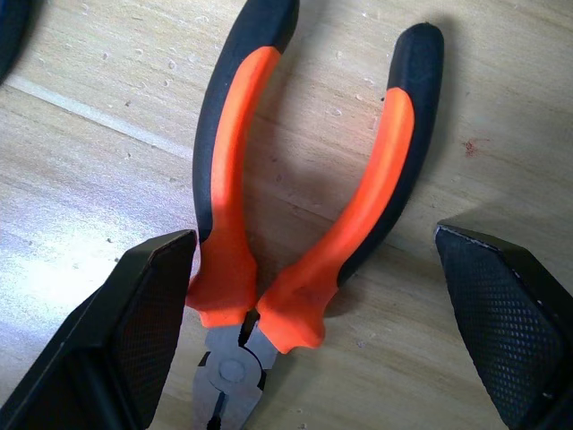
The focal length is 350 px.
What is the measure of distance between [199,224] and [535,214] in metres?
0.101

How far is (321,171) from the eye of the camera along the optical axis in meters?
0.106

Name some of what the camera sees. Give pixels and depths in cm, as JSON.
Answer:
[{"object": "orange-and-black pliers", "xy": [229, 206], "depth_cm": 9.9}]

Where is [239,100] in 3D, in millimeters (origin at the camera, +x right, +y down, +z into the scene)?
(-12, -30, 95)

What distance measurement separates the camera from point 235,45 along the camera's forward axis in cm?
9.4

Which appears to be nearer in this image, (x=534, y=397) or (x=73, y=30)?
(x=534, y=397)

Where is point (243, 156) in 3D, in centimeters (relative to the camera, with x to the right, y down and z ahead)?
(-1.2, -1.7, 10.9)

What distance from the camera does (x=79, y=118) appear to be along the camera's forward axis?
0.111 m

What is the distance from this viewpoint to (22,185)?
0.115 m

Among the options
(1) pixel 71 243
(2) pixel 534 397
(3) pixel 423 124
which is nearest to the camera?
(2) pixel 534 397

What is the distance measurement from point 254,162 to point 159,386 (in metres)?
0.065

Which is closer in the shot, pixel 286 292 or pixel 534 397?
pixel 534 397

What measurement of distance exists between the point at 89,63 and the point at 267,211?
2.84 inches

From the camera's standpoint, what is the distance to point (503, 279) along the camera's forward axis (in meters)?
0.071

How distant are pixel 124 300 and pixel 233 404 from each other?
0.217ft

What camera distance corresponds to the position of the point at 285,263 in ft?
0.364

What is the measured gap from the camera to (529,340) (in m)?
0.063

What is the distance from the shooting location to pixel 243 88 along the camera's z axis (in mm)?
95
